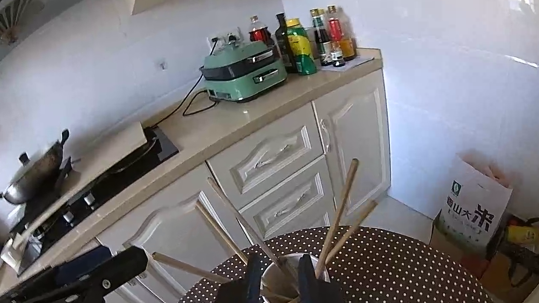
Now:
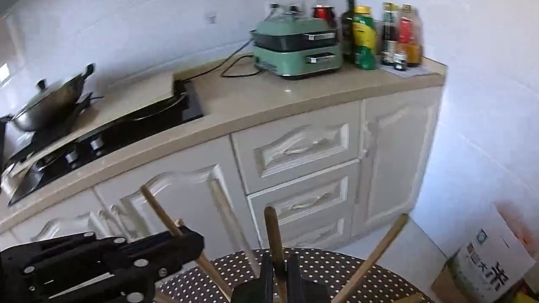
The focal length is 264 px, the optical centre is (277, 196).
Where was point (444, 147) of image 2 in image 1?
[399, 122]
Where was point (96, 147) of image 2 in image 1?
[89, 203]
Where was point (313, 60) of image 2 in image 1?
[260, 79]
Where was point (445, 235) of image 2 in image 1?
[424, 200]
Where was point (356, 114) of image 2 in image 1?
[309, 116]
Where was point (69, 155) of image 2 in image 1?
[65, 216]
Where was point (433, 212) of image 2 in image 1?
[407, 183]
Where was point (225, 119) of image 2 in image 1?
[196, 150]
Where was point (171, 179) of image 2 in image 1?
[164, 214]
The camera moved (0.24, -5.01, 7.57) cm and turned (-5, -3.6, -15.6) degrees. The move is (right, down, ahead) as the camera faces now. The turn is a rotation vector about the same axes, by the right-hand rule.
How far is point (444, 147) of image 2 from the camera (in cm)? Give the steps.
Match in image 1: (399, 122)
Lens distortion: too large to triangulate
Depth: about 90.0 cm
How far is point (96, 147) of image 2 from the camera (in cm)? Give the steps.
Match in image 1: (89, 203)
Lens distortion: too large to triangulate
Depth: about 60.3 cm
